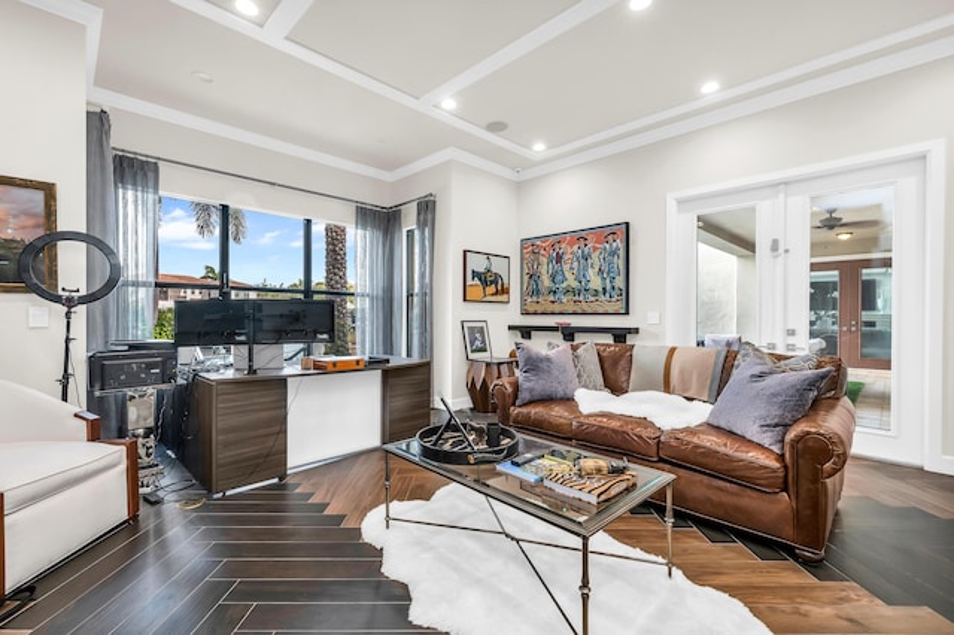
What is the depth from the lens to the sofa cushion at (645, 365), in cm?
331.7
